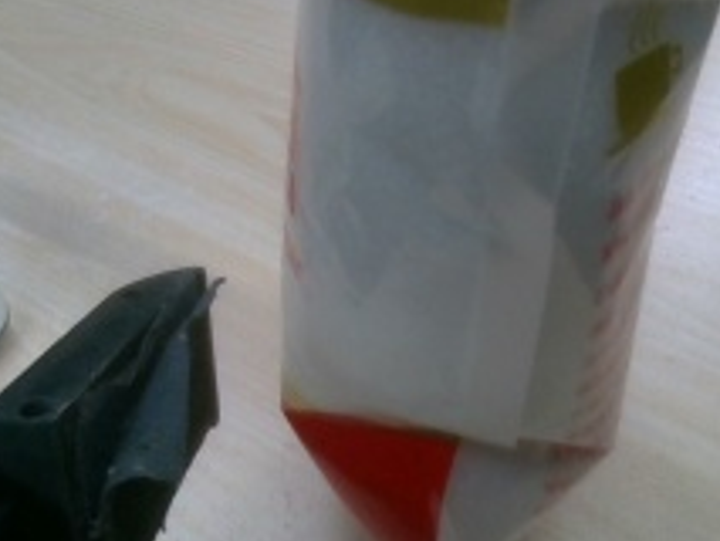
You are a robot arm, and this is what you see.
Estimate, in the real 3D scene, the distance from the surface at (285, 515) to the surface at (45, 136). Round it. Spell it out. twenty centimetres
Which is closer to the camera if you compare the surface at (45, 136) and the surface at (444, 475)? the surface at (444, 475)
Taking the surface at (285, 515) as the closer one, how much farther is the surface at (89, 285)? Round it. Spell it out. six centimetres
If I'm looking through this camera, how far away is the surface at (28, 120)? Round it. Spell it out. thirty-one centimetres
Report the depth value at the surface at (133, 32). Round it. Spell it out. thirty-seven centimetres
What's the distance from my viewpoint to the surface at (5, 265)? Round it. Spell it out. twenty-four centimetres
